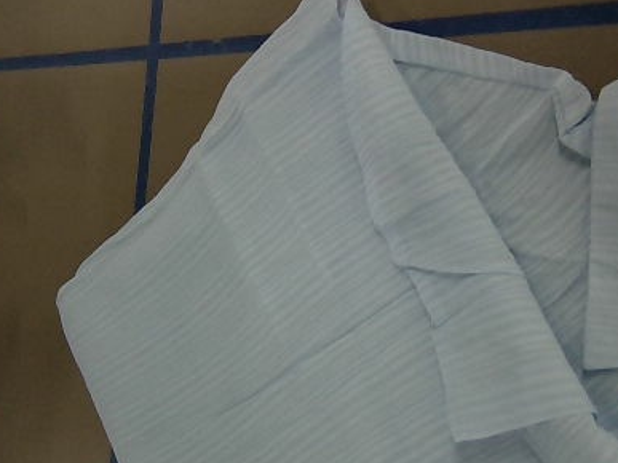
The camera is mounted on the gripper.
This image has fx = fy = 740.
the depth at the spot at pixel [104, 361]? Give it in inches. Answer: approx. 19.1 inches
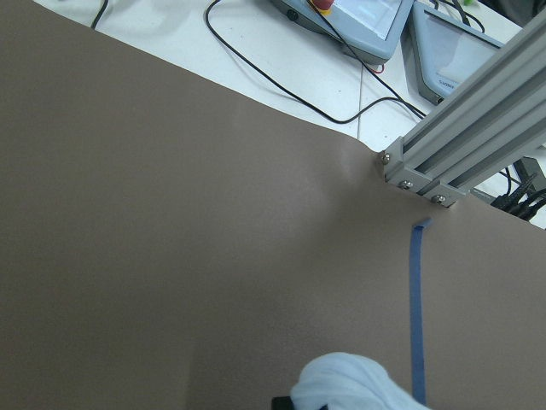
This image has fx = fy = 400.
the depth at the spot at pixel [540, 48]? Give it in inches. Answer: approx. 8.5 inches
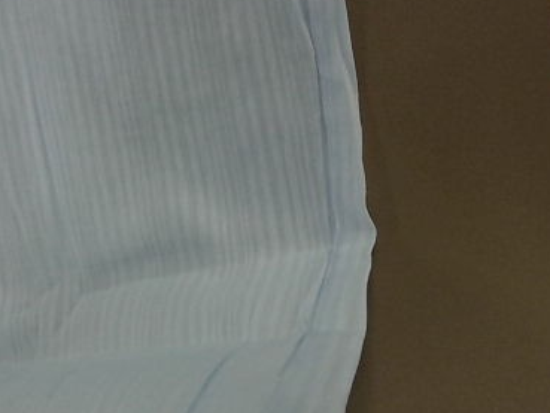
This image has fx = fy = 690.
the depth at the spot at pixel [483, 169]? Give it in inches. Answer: approx. 9.7 inches
